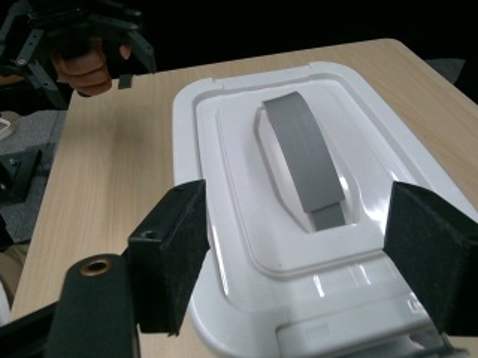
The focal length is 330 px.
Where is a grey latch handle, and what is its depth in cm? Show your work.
Pixel: (290, 117)
Endpoints: (283, 95), (333, 225)
Size in pixels = √((333 − 283)² + (225 − 95)²) = 139 px
Actual size ≈ 8.4 cm
Depth = focal length × actual size / size in pixels = 330 × 8.4 / 139 = 19.9 cm
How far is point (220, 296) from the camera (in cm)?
15.6
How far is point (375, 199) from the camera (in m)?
0.20
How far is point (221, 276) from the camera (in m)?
0.17
